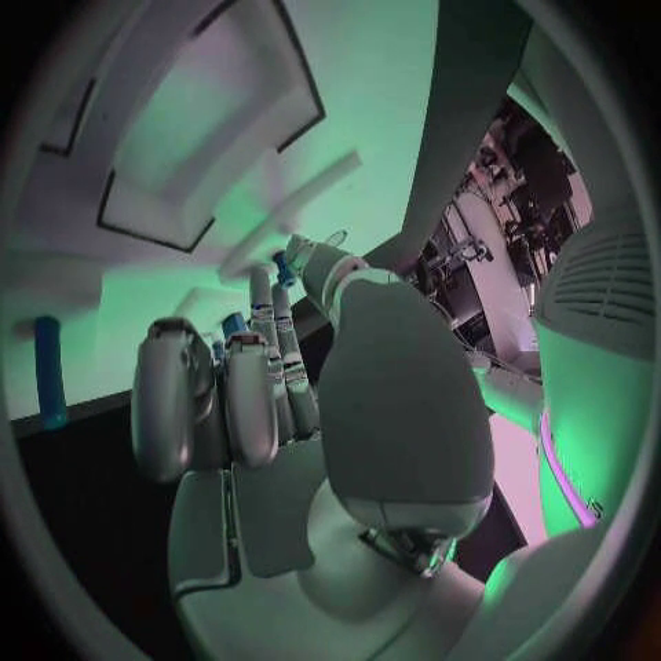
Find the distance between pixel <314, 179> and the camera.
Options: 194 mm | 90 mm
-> 90 mm
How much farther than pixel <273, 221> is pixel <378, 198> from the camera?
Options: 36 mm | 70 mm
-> 36 mm
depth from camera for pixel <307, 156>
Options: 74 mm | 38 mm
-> 74 mm
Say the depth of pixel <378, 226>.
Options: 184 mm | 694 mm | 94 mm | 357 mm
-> 184 mm
